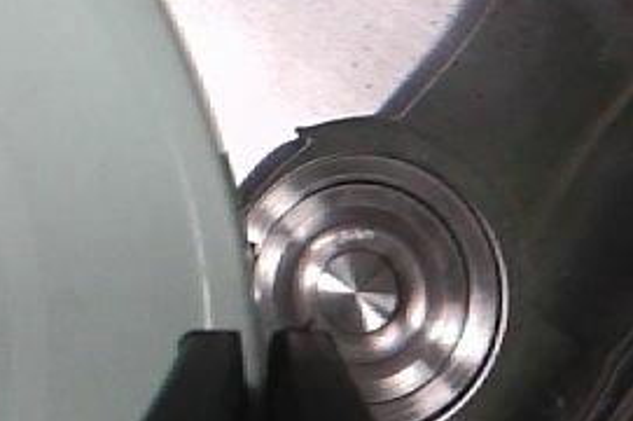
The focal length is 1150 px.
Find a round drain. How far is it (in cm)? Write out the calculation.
Position in the image: (372, 256)
Endpoints: (269, 173), (488, 363)
Size in pixels = √((488 - 269)² + (363 - 173)²) = 290 px
Real size ≈ 11.0 cm
Depth = focal length · real size / size in pixels = 1150 · 11.0 / 290 = 43.6 cm
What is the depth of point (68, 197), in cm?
13.4
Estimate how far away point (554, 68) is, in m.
0.429
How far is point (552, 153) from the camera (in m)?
0.426
